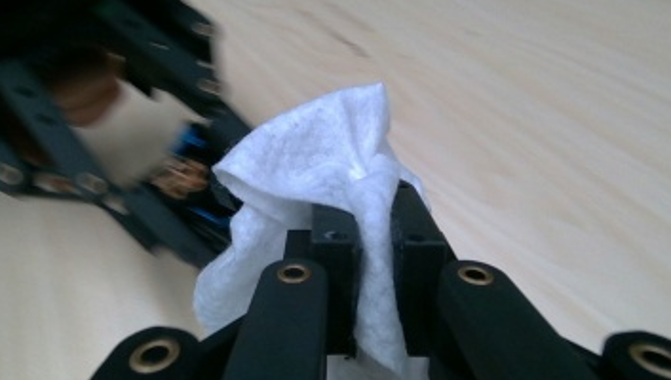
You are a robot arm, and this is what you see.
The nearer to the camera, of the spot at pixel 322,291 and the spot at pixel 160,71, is the spot at pixel 322,291.
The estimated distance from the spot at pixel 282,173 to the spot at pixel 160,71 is 0.079 metres.
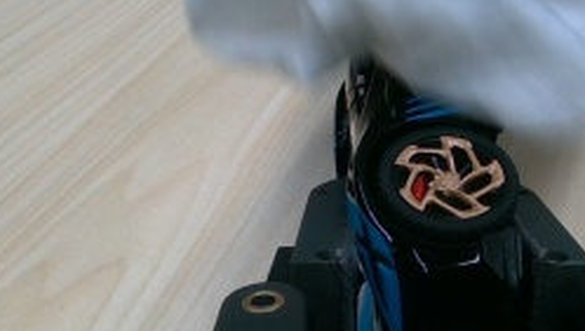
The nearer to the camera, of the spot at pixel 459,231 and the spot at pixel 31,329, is the spot at pixel 459,231.
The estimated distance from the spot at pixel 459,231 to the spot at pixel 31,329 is 0.126 metres.
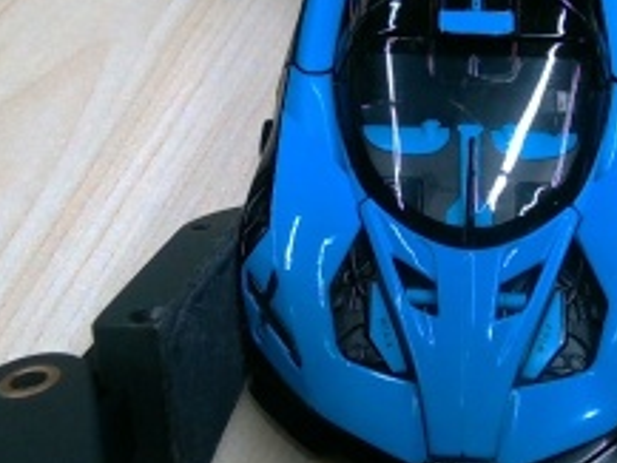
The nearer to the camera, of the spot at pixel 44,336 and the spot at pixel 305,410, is the spot at pixel 305,410.
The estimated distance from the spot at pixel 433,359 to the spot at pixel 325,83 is 0.042 metres.
